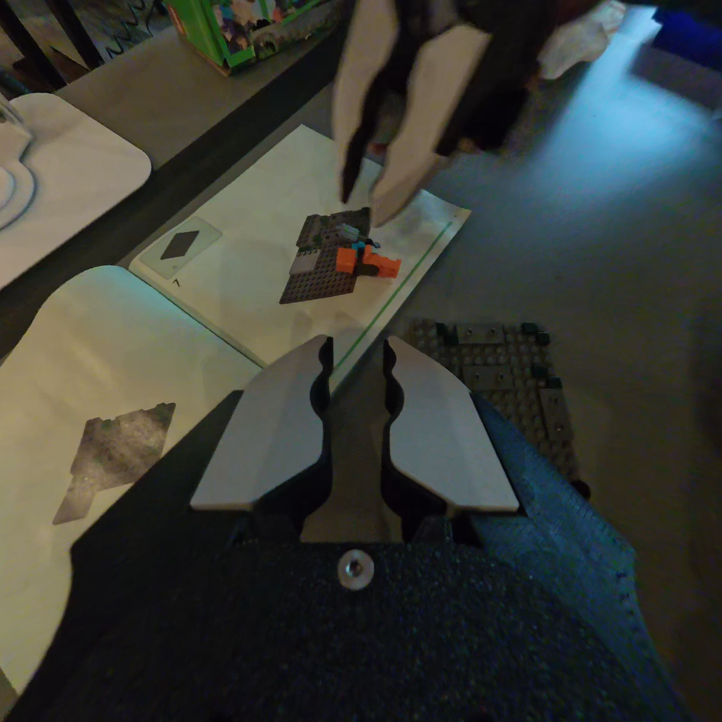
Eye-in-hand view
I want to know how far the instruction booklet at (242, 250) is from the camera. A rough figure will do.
9 inches
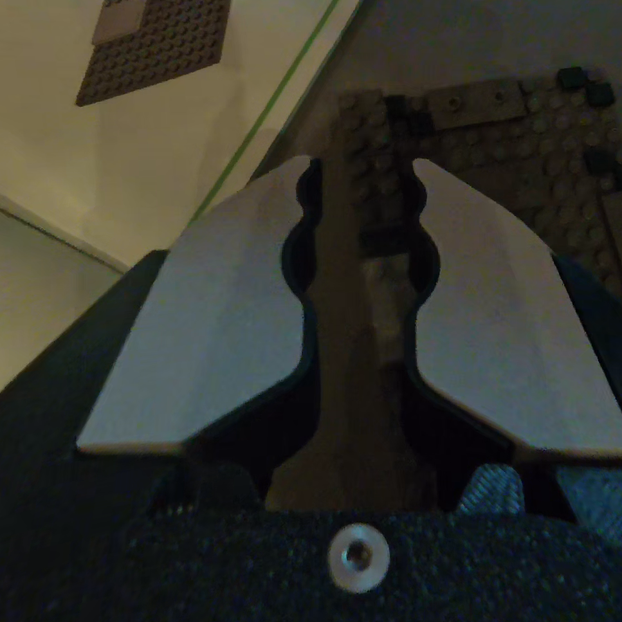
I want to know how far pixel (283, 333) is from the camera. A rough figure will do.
3 inches
